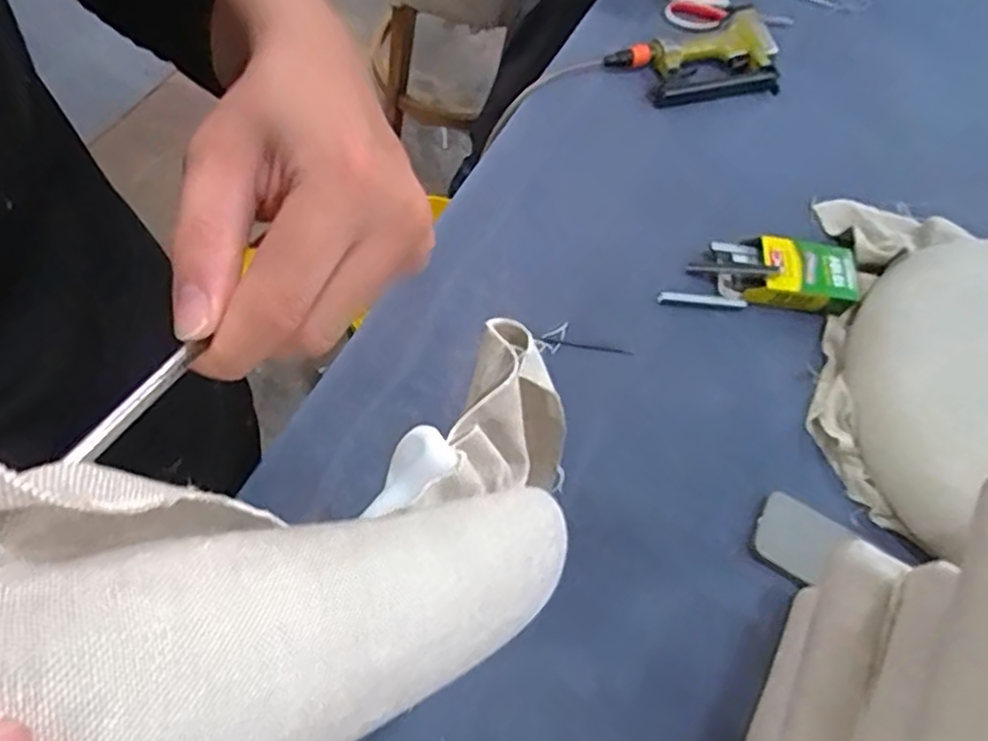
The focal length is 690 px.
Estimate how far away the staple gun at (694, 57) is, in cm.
95.4
